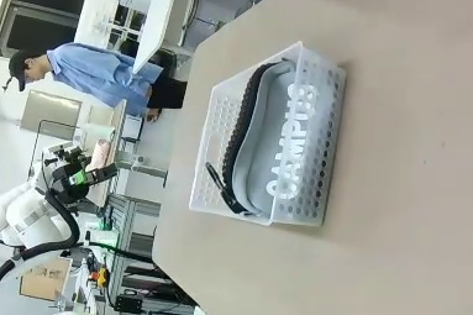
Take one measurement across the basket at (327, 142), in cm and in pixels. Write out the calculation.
True span ≈ 21.2 cm
Opposite edges: (255, 221), (282, 50)
Span in the image = √((282 - 255)² + (221 - 50)²) = 173 px
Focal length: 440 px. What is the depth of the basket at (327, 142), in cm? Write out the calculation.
Distance = focal length × true span / span in the image = 440 × 21.2 / 173 = 53.9 cm
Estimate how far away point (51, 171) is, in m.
1.03
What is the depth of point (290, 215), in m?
0.49
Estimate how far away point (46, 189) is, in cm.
103.8
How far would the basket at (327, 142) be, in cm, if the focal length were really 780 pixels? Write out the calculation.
Distance = focal length × true span / span in the image = 780 × 21.2 / 173 = 95.6 cm
